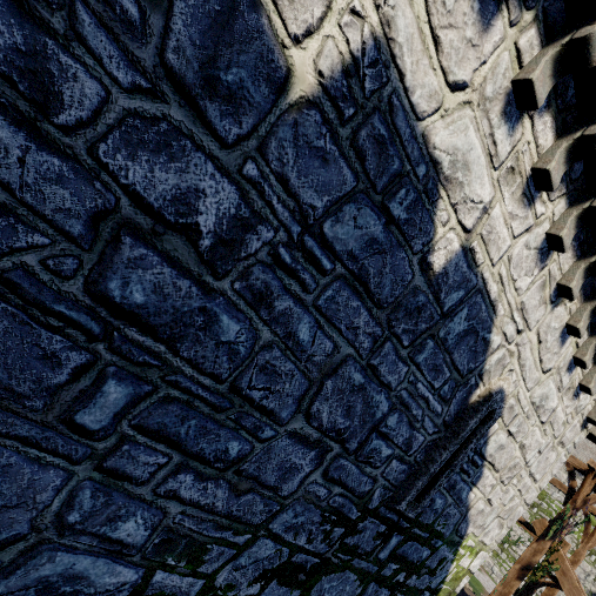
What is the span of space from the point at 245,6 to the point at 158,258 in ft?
5.32

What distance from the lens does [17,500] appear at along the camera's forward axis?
8.86ft

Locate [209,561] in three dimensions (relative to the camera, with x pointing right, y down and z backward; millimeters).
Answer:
(-895, 2695, -3853)

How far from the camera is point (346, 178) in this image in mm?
3012

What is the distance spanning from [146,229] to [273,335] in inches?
52.0

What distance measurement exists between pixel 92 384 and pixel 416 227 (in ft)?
9.84

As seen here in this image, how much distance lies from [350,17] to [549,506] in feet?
145

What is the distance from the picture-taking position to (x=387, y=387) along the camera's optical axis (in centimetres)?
422

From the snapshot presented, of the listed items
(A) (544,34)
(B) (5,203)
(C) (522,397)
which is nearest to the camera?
(B) (5,203)

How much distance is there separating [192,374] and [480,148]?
11.0 feet

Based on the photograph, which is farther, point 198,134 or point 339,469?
point 339,469

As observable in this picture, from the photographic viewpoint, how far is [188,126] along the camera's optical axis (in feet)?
7.77

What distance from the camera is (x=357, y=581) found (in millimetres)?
5528

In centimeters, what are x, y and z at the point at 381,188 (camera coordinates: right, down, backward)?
(72, -94, -321)

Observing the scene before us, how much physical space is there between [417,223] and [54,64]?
2896 mm

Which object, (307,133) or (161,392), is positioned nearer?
(307,133)

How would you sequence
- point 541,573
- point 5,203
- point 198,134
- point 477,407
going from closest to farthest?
point 5,203
point 198,134
point 477,407
point 541,573

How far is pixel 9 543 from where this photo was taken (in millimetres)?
2789

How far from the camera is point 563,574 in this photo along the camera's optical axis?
12.0 metres

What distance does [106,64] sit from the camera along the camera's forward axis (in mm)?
2080

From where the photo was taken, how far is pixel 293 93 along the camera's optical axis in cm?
259

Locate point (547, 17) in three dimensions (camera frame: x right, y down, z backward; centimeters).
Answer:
(229, -257, -339)

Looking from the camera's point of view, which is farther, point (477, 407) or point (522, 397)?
point (522, 397)
